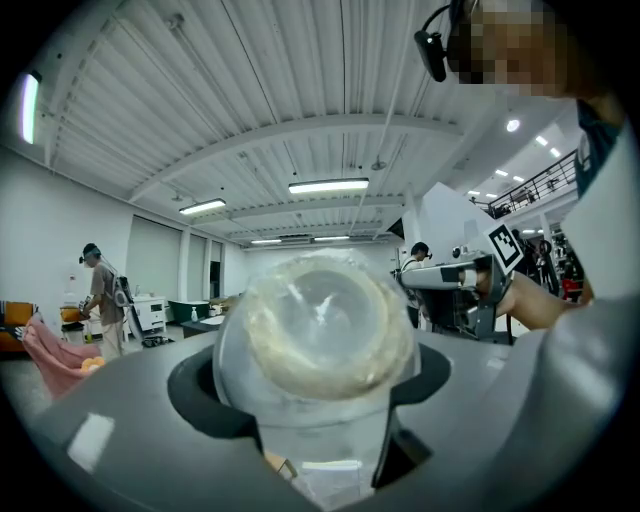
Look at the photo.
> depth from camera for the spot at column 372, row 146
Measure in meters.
1.758
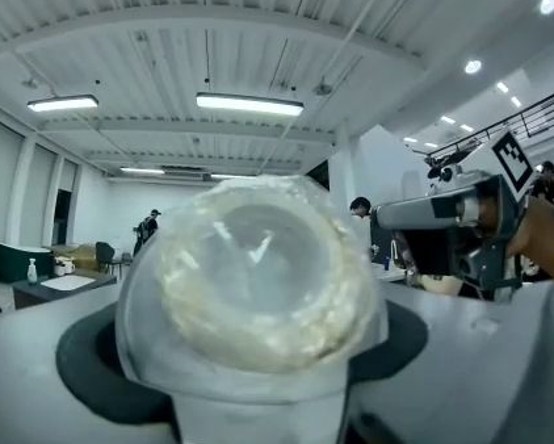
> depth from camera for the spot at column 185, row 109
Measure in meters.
2.388
